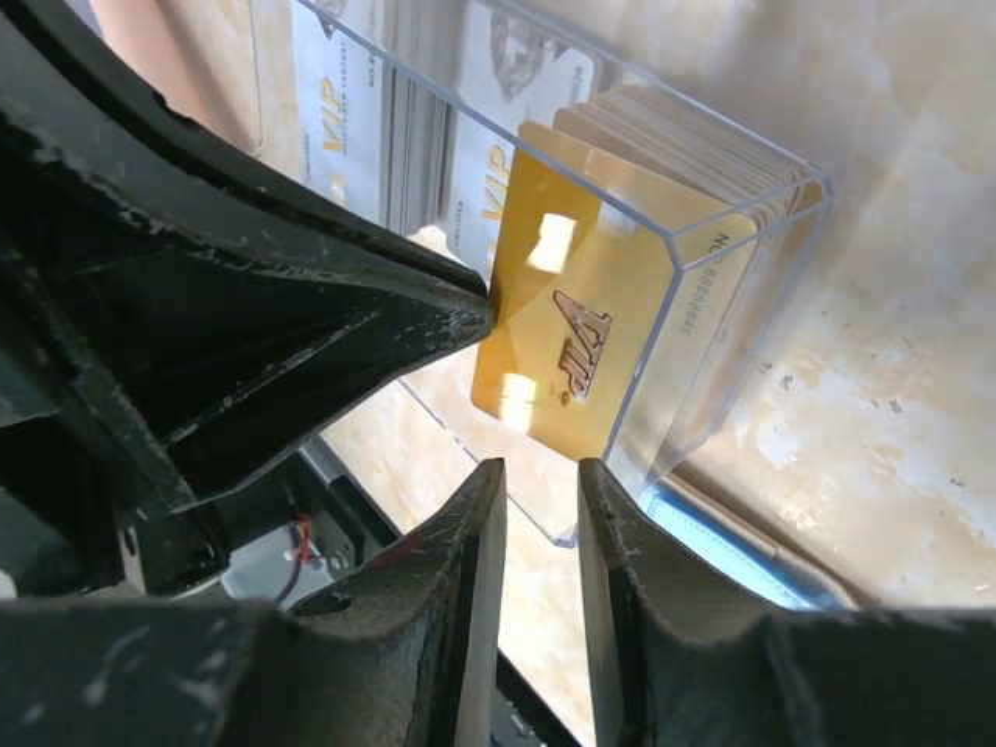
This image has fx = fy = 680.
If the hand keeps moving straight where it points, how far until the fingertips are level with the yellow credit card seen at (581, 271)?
3.6 centimetres

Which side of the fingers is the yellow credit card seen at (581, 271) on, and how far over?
0.9 centimetres right

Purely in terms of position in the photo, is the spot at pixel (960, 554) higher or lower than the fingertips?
lower

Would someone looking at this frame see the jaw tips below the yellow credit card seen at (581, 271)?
yes

